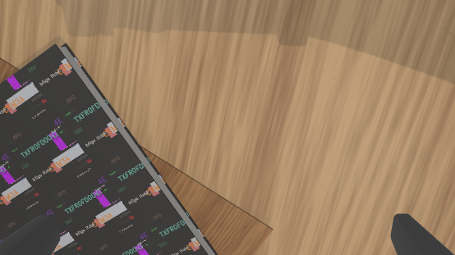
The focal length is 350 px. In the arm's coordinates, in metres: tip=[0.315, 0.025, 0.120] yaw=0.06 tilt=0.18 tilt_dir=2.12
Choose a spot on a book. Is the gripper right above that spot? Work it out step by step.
Book: pixel (83, 168)
Spot straight below the gripper: (261, 115)
Offset right in the image ≈ -0.133 m
Offset up in the image ≈ -0.041 m
Image right, in the arm's axes = (cos(yaw), sin(yaw)) = (cos(0.06), sin(0.06)) = (0.998, 0.060)
Image up, in the arm's axes = (-sin(yaw), cos(yaw)) = (-0.060, 0.998)
Move = offset right × image right + offset up × image up = -0.133 × (0.998, 0.060) + (-0.041) × (-0.060, 0.998) = (-0.130, -0.049) m
New position = tip + move = (0.315, 0.025) + (-0.130, -0.049) = (0.185, -0.024) m
Distance to move = √((-0.130)² + (-0.049)²) = 0.139 m
Lined up (within 0.02 m)? 0.139 ≥ 0.02, so no
